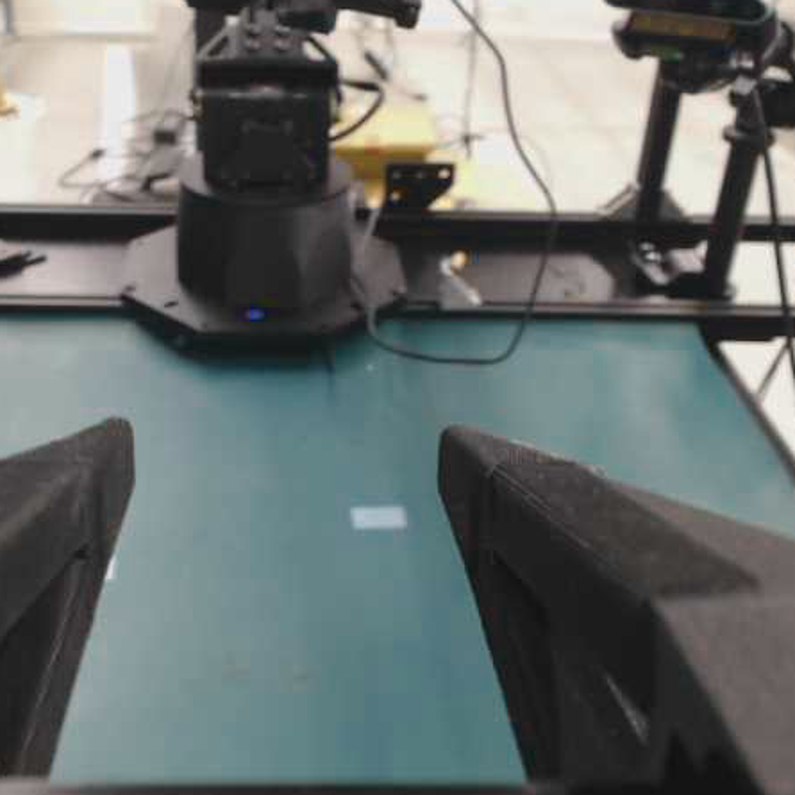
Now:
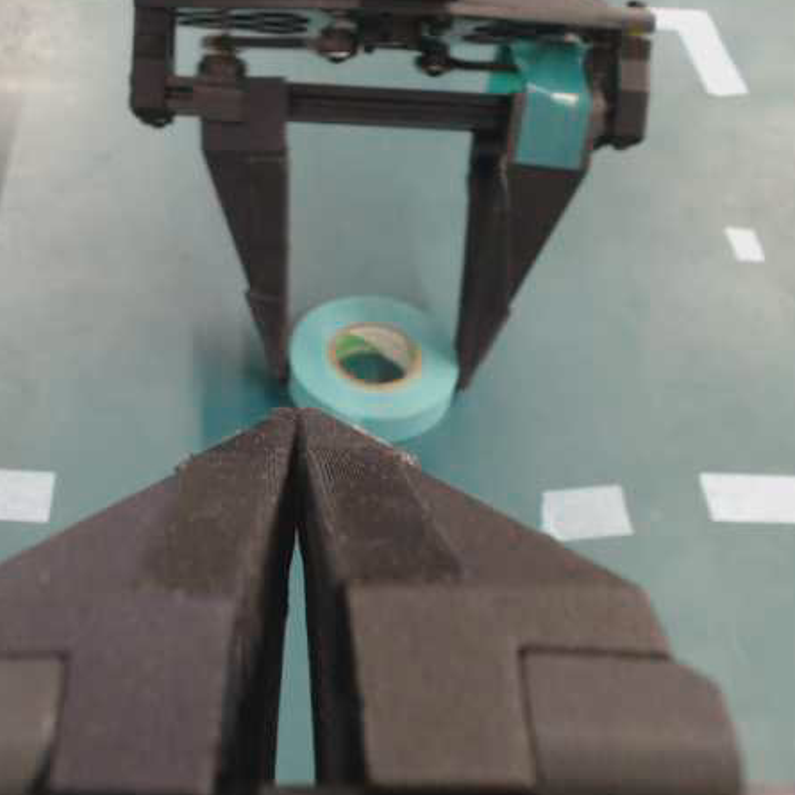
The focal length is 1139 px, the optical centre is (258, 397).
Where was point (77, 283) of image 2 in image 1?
out of view
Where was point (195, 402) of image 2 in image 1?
out of view
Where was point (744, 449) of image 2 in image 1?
out of view
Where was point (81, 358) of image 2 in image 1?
out of view
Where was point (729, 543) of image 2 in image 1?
out of view
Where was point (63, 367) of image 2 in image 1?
out of view
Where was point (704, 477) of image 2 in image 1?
out of view
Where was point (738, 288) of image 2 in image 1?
out of view
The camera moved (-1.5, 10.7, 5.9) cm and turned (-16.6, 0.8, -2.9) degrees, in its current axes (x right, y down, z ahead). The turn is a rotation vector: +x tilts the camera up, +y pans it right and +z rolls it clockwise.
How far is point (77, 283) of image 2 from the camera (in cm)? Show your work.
In image 1: out of view, so can't triangulate
Depth by eye ≈ 38.9 cm
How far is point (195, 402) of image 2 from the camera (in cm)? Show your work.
In image 1: out of view, so can't triangulate
Depth by eye ≈ 35.7 cm
